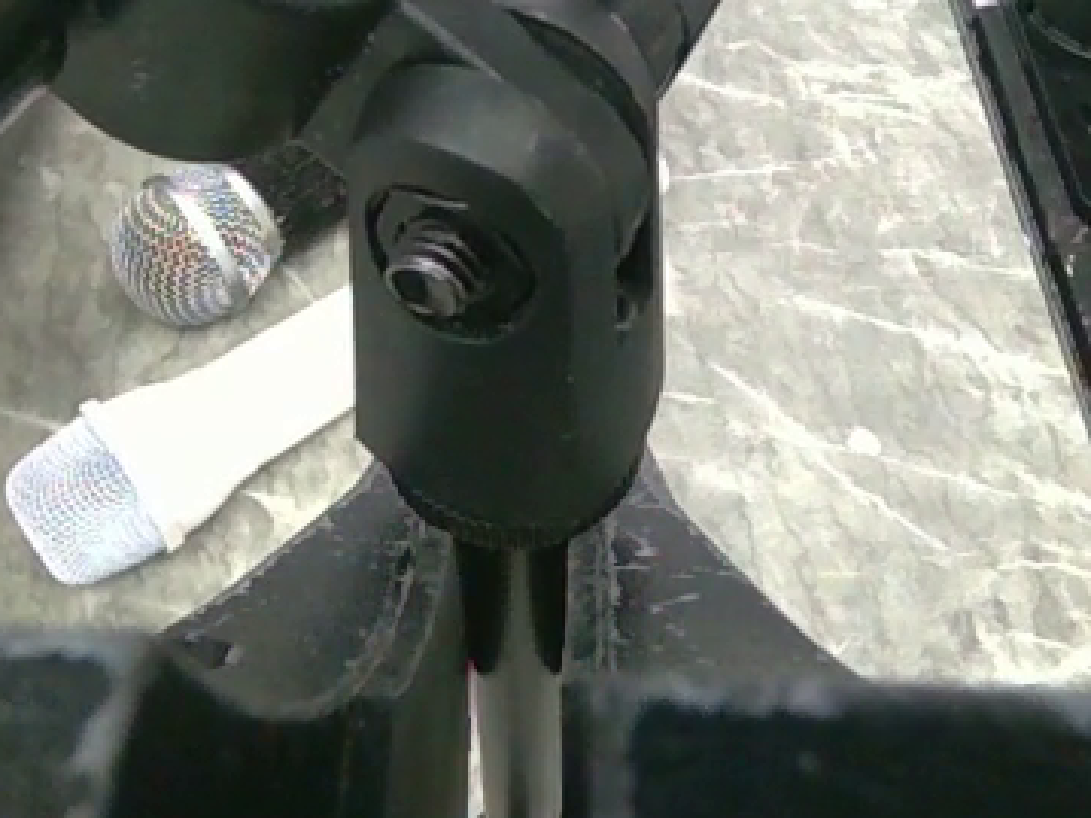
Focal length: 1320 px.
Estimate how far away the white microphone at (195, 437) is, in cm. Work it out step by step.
Actual size: about 3.9 cm
Edges: (170, 380), (224, 502)
Apparent size = sqrt((224 - 170)^2 + (502 - 380)^2) = 133 px
Distance from the camera = focal length * actual size / apparent size = 1320 * 3.9 / 133 = 38.7 cm
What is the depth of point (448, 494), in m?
0.096
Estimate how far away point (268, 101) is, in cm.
7.7
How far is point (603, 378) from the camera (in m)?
0.087
